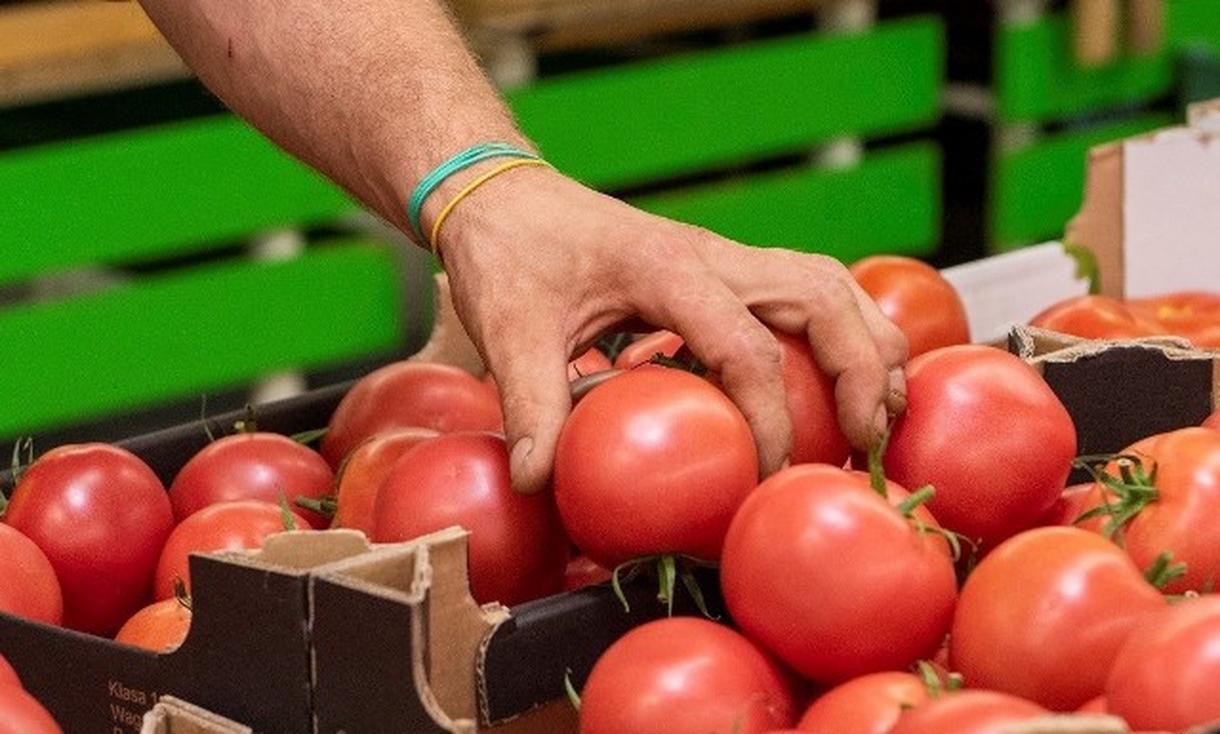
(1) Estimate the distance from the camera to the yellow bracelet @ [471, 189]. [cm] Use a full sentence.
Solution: The yellow bracelet @ [471, 189] lies at roughly 120.0 cm from the camera.
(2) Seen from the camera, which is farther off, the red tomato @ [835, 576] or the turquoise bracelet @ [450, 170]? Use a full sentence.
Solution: Looking at the red tomato @ [835, 576] and the turquoise bracelet @ [450, 170], the one further back is the turquoise bracelet.
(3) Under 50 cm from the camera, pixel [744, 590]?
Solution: Nope
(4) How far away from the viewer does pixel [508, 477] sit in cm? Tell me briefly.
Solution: The scene depth at pixel [508, 477] is 113.9 cm.
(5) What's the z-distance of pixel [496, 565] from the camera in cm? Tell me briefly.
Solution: Pixel [496, 565] has a depth from the camera of 113.0 cm.
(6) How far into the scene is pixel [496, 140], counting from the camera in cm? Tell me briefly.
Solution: In camera coordinates, pixel [496, 140] has a depth of 122.6 cm.
